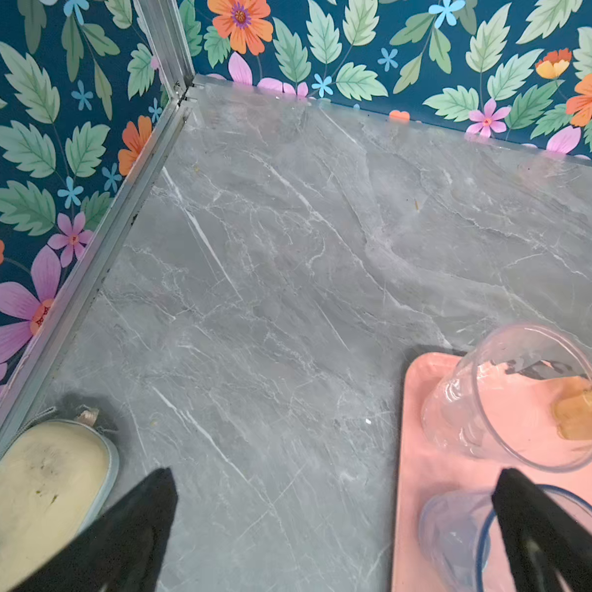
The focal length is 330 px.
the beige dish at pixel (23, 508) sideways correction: left by 21.8 cm
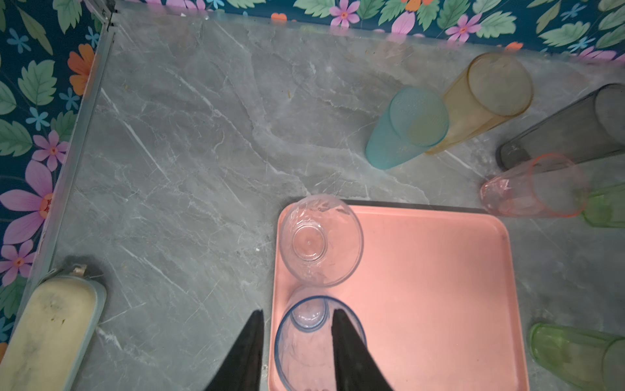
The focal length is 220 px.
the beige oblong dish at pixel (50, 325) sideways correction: left by 30.6 cm
